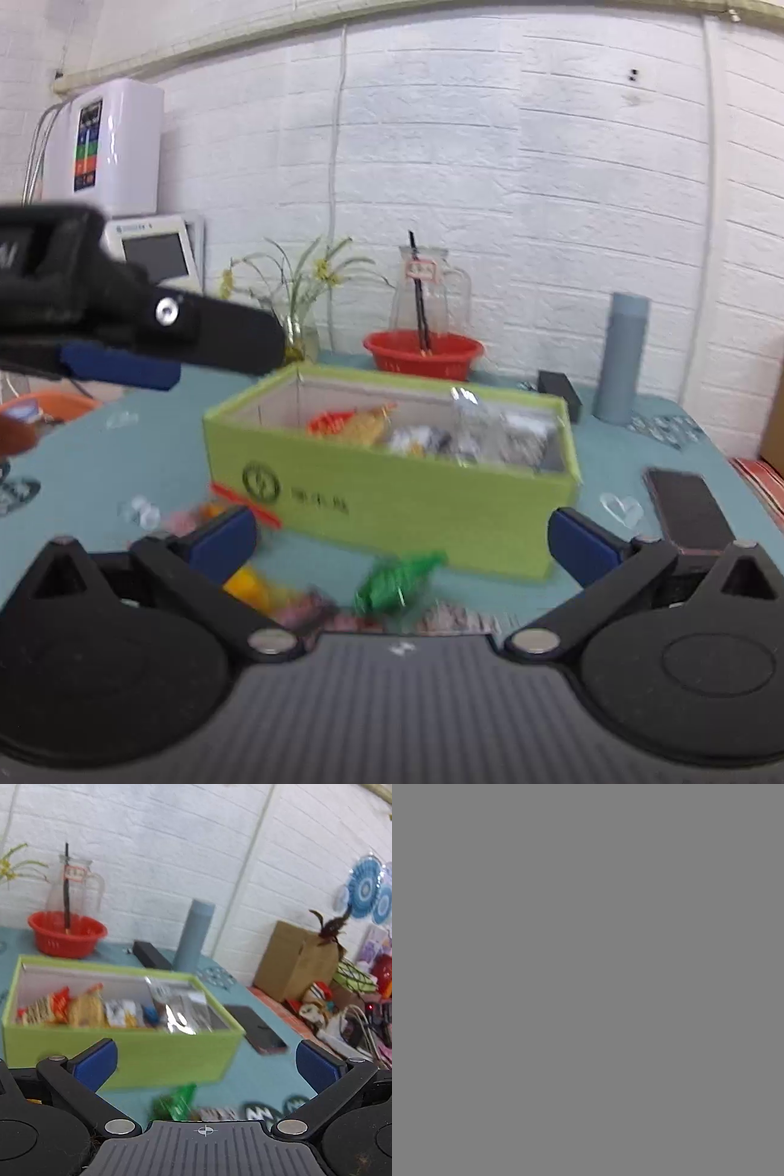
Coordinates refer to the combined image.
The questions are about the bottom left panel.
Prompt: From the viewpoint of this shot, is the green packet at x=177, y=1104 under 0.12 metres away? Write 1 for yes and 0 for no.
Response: 0

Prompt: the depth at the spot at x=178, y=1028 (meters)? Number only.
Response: 0.352

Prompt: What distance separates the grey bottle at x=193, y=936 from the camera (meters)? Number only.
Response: 0.696

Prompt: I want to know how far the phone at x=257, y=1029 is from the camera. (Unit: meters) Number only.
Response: 0.567

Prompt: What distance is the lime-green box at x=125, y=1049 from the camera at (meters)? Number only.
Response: 0.298

